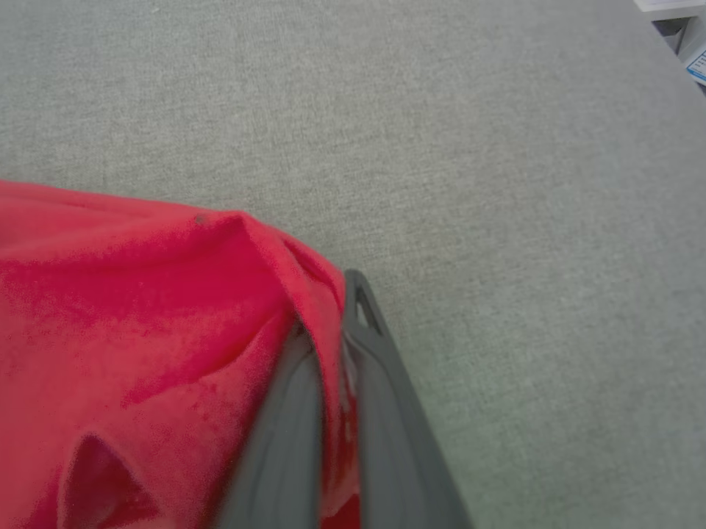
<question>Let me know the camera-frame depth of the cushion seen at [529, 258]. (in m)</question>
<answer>About 0.153 meters</answer>
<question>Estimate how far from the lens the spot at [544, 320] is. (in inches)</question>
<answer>About 5.7 inches</answer>
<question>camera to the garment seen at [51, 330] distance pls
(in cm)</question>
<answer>About 10.5 centimeters</answer>
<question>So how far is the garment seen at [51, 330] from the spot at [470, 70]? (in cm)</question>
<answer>About 21.1 centimeters</answer>
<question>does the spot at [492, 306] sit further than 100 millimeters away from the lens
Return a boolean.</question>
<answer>True</answer>
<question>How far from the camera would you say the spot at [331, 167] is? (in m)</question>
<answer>About 0.161 meters</answer>
